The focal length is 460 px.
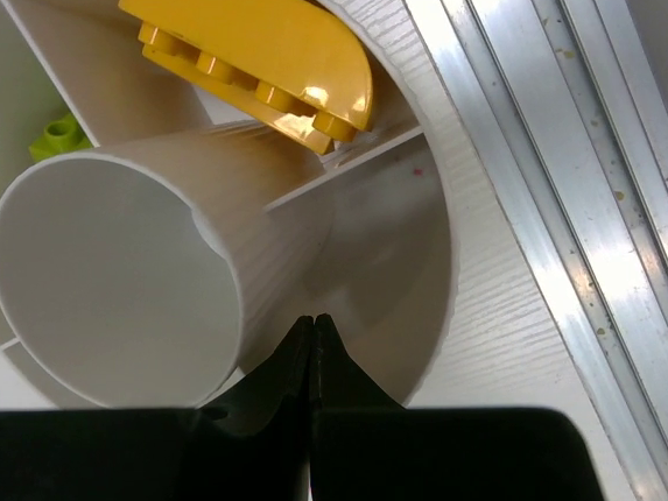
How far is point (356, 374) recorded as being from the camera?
9.4 cm

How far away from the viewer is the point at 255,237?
10.6 centimetres

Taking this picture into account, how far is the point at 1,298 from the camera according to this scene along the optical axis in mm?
107

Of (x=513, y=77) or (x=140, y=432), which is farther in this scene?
(x=513, y=77)

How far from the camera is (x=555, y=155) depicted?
19.8 cm

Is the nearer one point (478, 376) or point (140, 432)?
point (140, 432)

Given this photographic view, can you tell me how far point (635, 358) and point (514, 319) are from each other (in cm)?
6.6

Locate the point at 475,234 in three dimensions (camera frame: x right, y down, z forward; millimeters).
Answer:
(62, -7, 202)

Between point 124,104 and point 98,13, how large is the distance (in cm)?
2.7

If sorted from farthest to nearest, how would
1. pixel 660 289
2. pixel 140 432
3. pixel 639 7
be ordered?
pixel 660 289 > pixel 639 7 > pixel 140 432

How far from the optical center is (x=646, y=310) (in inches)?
8.36

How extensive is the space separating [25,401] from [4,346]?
183 millimetres

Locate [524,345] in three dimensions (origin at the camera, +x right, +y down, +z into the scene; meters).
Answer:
(0.089, 0.044, 0.214)

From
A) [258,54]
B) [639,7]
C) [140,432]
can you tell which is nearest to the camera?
[140,432]

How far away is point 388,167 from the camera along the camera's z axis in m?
0.198

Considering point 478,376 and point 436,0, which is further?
point 478,376

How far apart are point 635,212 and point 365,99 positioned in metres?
0.152

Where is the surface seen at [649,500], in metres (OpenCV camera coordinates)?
(0.165, 0.131, 0.234)

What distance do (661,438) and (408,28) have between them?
0.232 m

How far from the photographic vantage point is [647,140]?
192 millimetres

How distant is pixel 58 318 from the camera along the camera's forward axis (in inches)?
4.65

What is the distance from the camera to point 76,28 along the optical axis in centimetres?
13.3

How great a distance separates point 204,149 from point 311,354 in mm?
56
